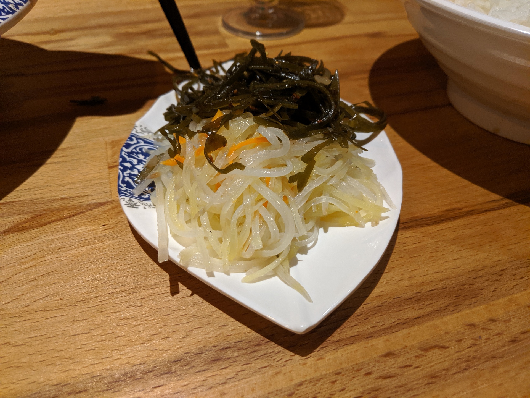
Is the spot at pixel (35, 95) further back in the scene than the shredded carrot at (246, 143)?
Yes
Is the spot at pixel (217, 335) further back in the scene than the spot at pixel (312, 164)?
No
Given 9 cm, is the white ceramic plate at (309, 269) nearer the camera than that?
No
